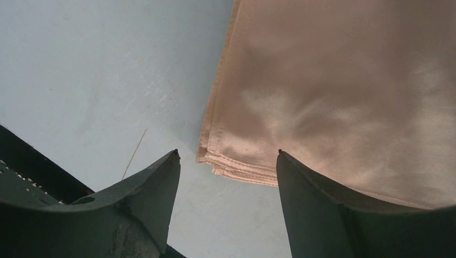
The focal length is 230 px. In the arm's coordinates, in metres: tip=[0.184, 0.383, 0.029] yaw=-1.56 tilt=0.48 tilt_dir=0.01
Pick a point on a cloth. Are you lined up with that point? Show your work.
Cloth: at (333, 92)
Spot straight below the gripper: (227, 142)
Gap right in the picture ≈ 0.069 m
Gap up in the picture ≈ 0.036 m
Picture right, in the arm's axes = (cos(yaw), sin(yaw)) = (cos(-1.56), sin(-1.56)) = (0.011, -1.000)
Picture up, in the arm's axes = (-sin(yaw), cos(yaw)) = (1.000, 0.011)
Move = gap right × picture right + gap up × picture up = 0.069 × (0.011, -1.000) + 0.036 × (1.000, 0.011) = (0.037, -0.069) m
Target = tip + move = (0.184, 0.383) + (0.037, -0.069) = (0.221, 0.314) m
Distance to move = √(0.037² + (-0.069)²) = 0.078 m
Lined up (within 0.02 m)? 0.078 ≥ 0.02, so no
